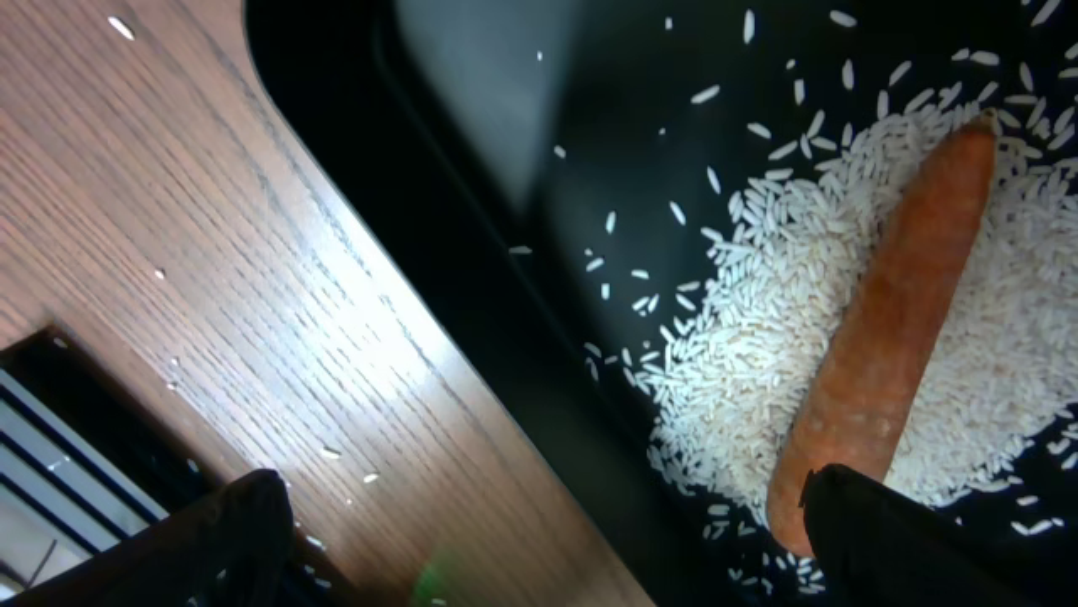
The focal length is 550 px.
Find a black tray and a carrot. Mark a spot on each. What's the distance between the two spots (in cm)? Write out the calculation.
Black tray: pixel (425, 103), depth ≈ 14.5 cm
Carrot: pixel (854, 410), depth ≈ 14.4 cm
Gap across the image ≈ 14.0 cm
Depth gap = 14.5 - 14.4 = 0.1 cm
Total distance = √(gap across the image² + depth gap²) = √(14.0² + 0.1²) = 14.0 cm
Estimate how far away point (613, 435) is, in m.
0.180
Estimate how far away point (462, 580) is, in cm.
23.1
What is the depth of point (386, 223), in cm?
12.4
